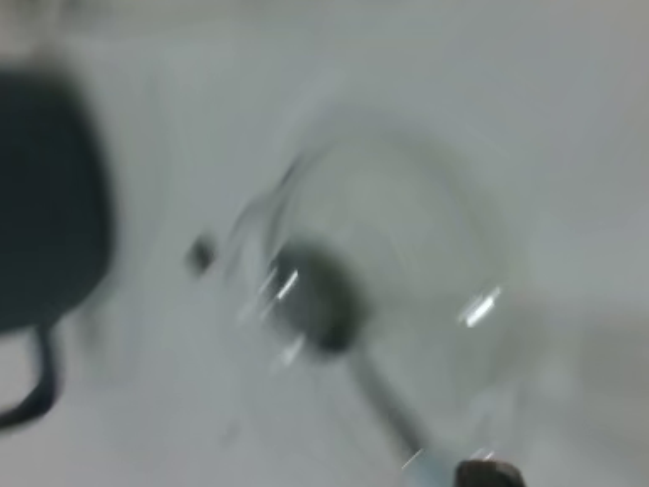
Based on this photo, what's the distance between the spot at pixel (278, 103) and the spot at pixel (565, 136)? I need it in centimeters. 8.7 cm
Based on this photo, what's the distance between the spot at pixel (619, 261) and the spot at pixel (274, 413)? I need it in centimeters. 13.0 cm
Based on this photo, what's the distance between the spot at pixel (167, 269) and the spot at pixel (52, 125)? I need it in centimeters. 6.1 cm
